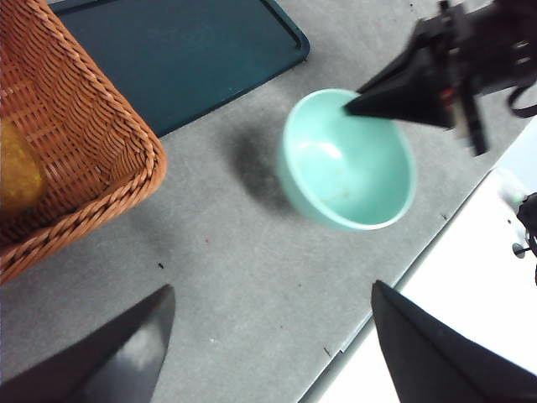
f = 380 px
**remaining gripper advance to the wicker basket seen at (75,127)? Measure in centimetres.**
20.2 cm.

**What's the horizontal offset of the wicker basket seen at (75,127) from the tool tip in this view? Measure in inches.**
Left: 6.3 in.

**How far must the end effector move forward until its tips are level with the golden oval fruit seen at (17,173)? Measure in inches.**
5.1 in.

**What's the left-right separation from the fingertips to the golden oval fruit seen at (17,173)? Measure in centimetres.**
Left: 16.6 cm.

